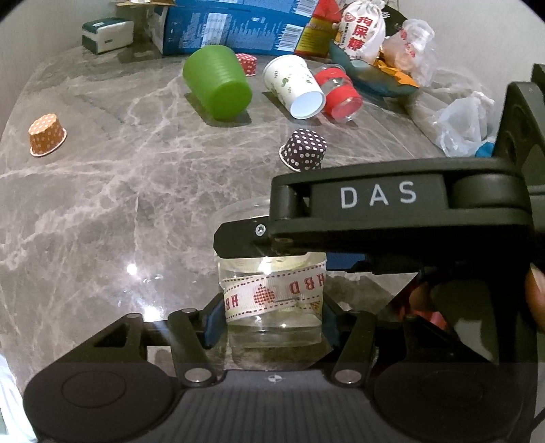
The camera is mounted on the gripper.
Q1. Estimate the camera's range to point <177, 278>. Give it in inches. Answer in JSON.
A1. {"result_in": 6.4}

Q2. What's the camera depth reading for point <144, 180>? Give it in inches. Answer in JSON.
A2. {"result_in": 7.7}

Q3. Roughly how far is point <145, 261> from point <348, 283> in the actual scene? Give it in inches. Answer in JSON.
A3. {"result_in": 6.2}

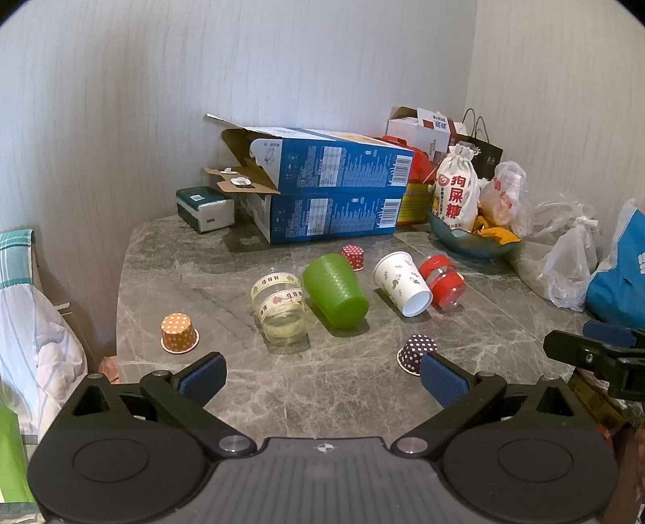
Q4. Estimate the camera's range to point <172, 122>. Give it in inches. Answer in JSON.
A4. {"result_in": 21.5}

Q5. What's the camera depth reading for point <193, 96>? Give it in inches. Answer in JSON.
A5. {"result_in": 21.1}

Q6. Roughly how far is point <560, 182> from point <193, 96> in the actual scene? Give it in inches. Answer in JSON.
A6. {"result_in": 42.6}

